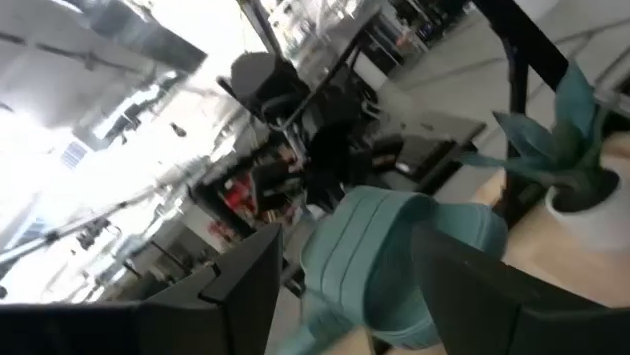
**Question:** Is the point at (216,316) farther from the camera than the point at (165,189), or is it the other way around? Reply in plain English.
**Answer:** The point at (165,189) is further away.

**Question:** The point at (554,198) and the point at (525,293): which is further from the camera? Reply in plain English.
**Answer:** It's the point at (554,198).

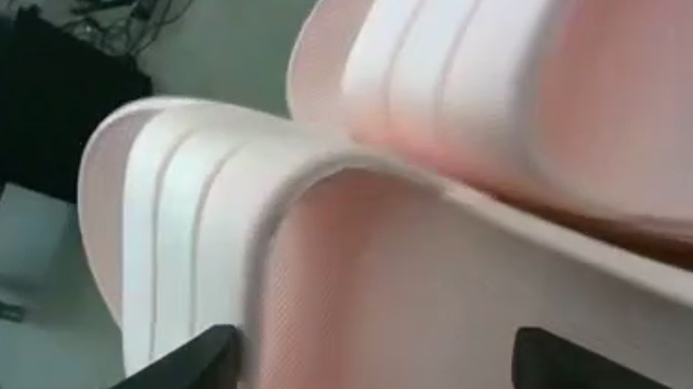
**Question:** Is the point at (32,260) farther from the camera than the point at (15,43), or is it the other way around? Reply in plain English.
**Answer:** The point at (32,260) is further away.

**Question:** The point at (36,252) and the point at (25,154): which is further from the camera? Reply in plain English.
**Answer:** It's the point at (36,252).

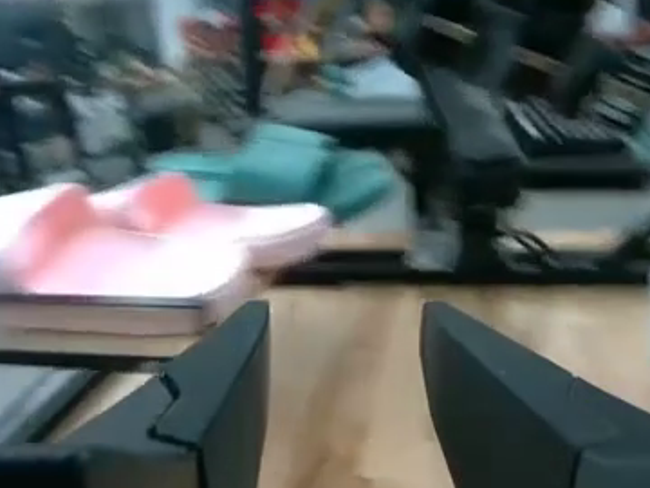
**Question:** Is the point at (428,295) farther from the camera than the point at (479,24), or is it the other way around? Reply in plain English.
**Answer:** The point at (428,295) is further away.

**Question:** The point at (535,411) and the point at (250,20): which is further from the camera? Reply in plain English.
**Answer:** It's the point at (250,20).

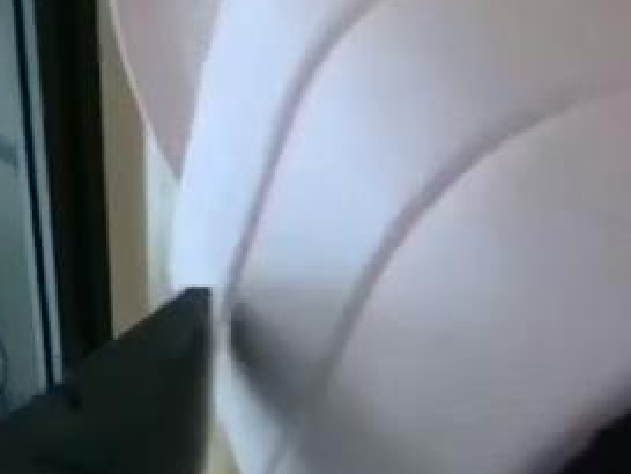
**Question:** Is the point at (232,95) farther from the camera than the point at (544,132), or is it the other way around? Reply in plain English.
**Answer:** The point at (232,95) is further away.

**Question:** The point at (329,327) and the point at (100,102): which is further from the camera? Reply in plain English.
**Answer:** It's the point at (100,102).

